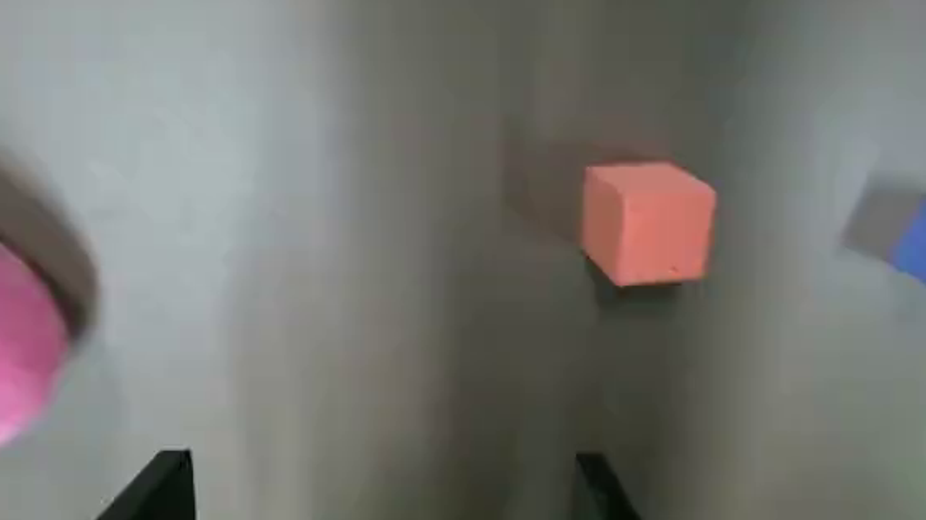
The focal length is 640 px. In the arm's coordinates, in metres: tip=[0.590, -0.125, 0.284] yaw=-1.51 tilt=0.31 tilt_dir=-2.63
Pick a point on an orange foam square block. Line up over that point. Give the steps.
Orange foam square block: at (646, 212)
Spot straight below the gripper: (353, 161)
Offset right in the image ≈ 0.176 m
Offset up in the image ≈ -0.023 m
Image right, in the arm's axes = (cos(yaw), sin(yaw)) = (cos(-1.51), sin(-1.51)) = (0.061, -0.998)
Image up, in the arm's axes = (-sin(yaw), cos(yaw)) = (0.998, 0.061)
Move = offset right × image right + offset up × image up = 0.176 × (0.061, -0.998) + (-0.023) × (0.998, 0.061) = (-0.012, -0.177) m
Goal = tip + move = (0.590, -0.125) + (-0.012, -0.177) = (0.578, -0.302) m
Distance to move = √((-0.012)² + (-0.177)²) = 0.177 m
Lined up to begin with (within 0.02 m)? 0.177 ≥ 0.02, so no
